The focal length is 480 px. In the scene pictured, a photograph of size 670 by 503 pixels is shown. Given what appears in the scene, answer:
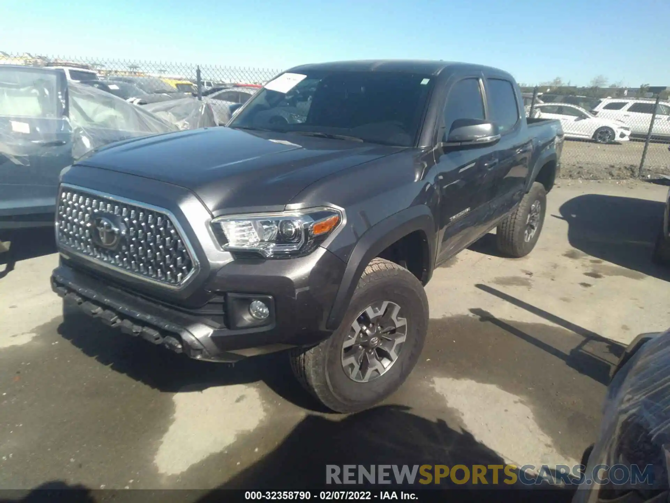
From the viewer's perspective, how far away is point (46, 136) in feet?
16.0

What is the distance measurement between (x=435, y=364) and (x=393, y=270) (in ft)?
3.47

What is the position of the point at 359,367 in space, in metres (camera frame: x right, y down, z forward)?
(0.14, 0.67, 2.77)

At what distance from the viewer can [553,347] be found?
3695 millimetres

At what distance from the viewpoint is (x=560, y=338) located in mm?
3836

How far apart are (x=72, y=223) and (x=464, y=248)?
9.39 feet

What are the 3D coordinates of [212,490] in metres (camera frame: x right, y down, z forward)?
(-0.59, 1.15, 2.31)

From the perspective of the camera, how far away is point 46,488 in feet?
7.48

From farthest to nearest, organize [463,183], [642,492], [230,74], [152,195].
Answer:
[230,74]
[463,183]
[152,195]
[642,492]

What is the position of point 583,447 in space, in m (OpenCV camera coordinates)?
(1.39, 1.09, 2.68)

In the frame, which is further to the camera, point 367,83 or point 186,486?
point 367,83

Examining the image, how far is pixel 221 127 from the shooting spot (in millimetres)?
3705

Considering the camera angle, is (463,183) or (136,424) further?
(463,183)

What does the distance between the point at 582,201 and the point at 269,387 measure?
24.3 feet

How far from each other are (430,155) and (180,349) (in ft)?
6.23

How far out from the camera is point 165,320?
7.57 feet

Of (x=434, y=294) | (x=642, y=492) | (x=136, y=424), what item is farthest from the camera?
(x=434, y=294)

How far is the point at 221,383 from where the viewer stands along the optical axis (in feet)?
10.3

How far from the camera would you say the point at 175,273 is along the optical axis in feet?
7.45

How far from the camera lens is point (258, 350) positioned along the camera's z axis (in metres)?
2.31

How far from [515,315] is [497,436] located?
1689 mm

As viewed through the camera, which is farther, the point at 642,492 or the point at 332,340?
the point at 332,340

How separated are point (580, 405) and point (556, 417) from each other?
234mm
